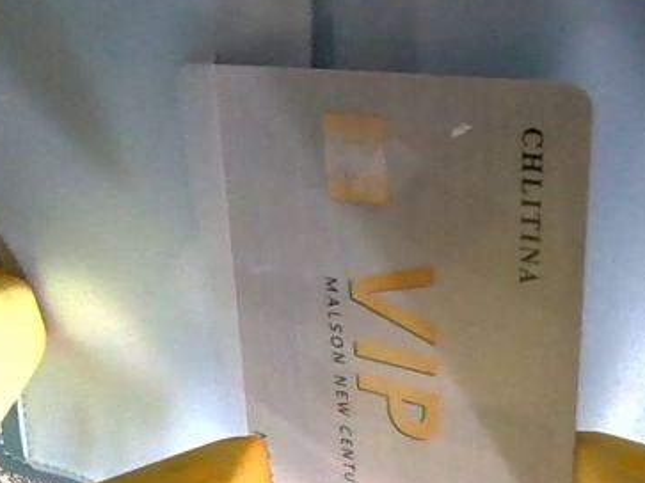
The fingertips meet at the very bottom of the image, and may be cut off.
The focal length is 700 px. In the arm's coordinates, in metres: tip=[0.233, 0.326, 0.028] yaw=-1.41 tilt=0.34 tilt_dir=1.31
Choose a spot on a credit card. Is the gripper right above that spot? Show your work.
Credit card: at (402, 348)
Where the gripper would land: (416, 468)
Error right in the image ≈ -0.002 m
Error up in the image ≈ 0.019 m
Image right, in the arm's axes = (cos(yaw), sin(yaw)) = (cos(-1.41), sin(-1.41)) = (0.160, -0.987)
Image up, in the arm's axes = (-sin(yaw), cos(yaw)) = (0.987, 0.160)
Move = error right × image right + error up × image up = -0.002 × (0.160, -0.987) + 0.019 × (0.987, 0.160) = (0.018, 0.005) m
Goal = tip + move = (0.233, 0.326) + (0.018, 0.005) = (0.251, 0.331) m
Distance to move = √(0.018² + 0.005²) = 0.019 m
Lined up (within 0.02 m)? 0.019 < 0.02, so yes
